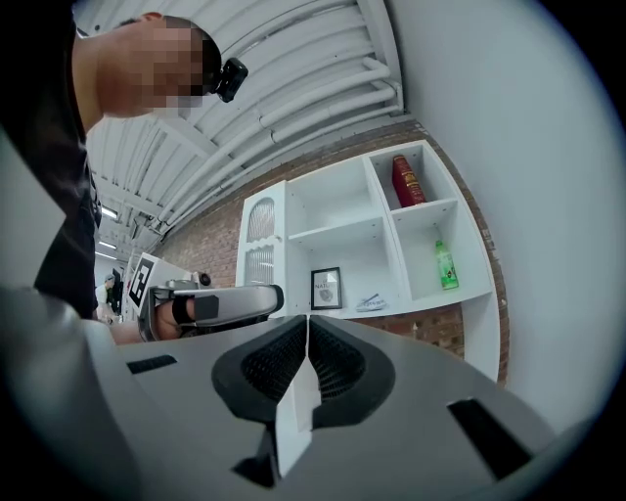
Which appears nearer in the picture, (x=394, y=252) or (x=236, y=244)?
(x=394, y=252)

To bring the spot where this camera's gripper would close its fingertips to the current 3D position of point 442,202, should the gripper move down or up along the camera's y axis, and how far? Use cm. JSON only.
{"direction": "up", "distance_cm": 20.8}

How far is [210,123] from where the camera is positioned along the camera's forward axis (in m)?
1.07

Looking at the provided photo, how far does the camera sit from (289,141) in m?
1.12

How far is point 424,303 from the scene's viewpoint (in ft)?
1.16

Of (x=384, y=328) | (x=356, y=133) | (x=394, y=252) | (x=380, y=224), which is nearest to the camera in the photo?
(x=394, y=252)

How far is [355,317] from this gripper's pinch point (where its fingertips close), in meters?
0.41

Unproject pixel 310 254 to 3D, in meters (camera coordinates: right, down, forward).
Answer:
(-0.001, 0.048, 0.824)

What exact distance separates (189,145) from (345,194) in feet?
5.22

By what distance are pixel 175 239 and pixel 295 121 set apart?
2.77m

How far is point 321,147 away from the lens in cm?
117.8

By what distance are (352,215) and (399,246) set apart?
0.40 meters

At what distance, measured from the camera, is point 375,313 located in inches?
16.39

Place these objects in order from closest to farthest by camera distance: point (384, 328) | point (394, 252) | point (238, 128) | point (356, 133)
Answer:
point (394, 252) < point (384, 328) < point (356, 133) < point (238, 128)

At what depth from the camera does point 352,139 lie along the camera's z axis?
3.456 feet

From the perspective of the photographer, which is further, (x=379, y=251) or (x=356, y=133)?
(x=356, y=133)

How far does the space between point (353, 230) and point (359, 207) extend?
267 millimetres

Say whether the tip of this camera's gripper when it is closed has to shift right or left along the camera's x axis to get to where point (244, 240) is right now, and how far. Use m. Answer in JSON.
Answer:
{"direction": "left", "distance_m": 0.341}

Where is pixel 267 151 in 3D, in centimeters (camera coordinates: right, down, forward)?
(-39.9, -87.9, 119.6)

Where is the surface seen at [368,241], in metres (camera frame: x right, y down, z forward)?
(0.283, -0.025, 0.697)

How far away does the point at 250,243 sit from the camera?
70.3cm

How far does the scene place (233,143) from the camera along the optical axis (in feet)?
3.30

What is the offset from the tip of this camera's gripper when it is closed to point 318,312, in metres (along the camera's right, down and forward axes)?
(0.043, 0.263, 0.559)

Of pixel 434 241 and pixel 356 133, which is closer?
pixel 434 241

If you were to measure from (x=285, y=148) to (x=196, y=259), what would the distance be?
1612 millimetres

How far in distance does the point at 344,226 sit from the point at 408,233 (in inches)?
13.54

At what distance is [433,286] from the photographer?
52.3cm
